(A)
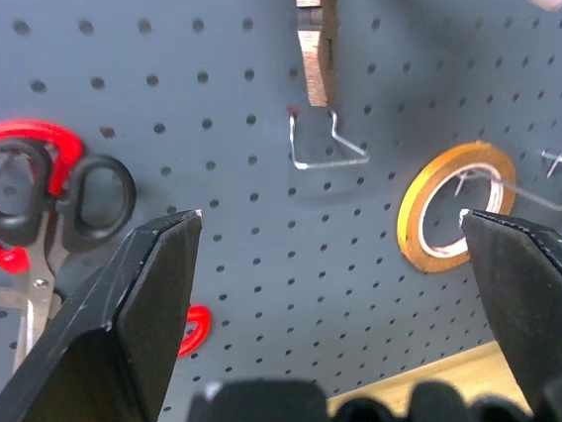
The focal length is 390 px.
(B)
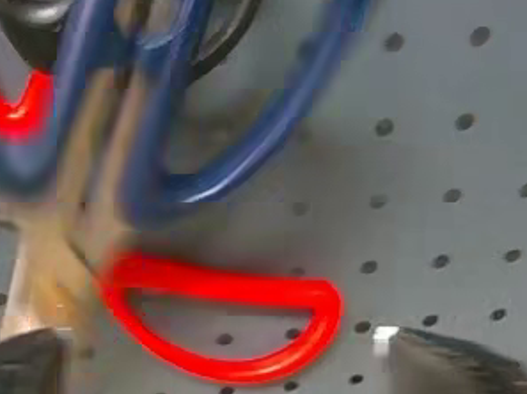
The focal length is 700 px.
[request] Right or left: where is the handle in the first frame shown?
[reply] Left.
